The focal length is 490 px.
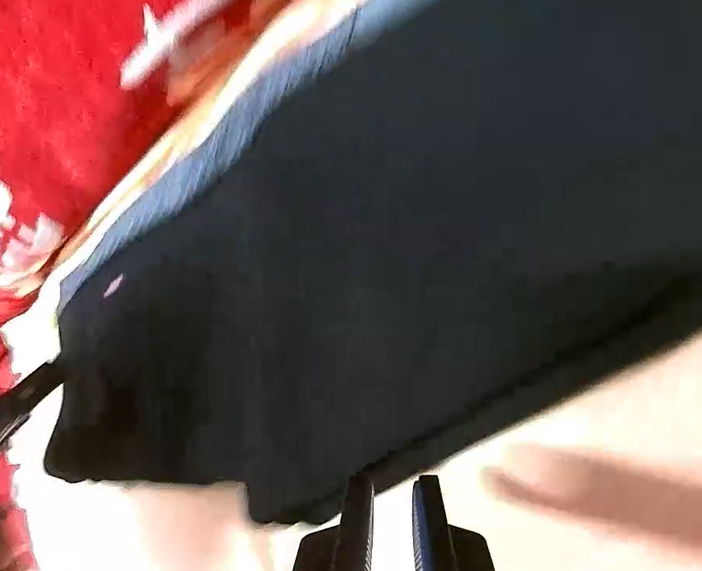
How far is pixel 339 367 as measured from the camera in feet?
0.654

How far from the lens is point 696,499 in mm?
109

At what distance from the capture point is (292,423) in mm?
212

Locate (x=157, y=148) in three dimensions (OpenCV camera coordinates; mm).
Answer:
(-150, -111, 351)

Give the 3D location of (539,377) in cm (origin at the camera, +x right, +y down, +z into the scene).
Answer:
(6.1, 2.9, 14.8)

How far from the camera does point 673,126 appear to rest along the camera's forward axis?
12.7cm

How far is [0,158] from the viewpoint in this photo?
1.109 feet

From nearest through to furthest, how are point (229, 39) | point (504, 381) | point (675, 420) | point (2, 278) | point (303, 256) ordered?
point (675, 420) < point (504, 381) < point (303, 256) < point (229, 39) < point (2, 278)

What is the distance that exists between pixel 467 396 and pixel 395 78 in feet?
0.450

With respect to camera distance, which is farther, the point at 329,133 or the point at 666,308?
the point at 329,133

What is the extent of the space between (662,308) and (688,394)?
0.028 meters

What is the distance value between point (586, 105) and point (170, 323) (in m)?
0.245

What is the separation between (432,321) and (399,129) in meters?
0.081

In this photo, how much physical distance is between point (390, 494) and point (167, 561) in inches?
7.32

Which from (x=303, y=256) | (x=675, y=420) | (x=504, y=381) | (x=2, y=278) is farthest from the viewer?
(x=2, y=278)

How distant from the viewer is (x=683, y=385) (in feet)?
0.390

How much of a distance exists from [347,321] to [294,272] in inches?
1.51

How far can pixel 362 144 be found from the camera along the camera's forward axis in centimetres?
20.6

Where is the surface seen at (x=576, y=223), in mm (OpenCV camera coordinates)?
(72, -22, 147)

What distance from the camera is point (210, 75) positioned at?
0.307 meters

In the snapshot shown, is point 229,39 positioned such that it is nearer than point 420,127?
No

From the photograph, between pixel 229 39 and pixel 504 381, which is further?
pixel 229 39

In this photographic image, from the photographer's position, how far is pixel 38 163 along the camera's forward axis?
34.7 cm
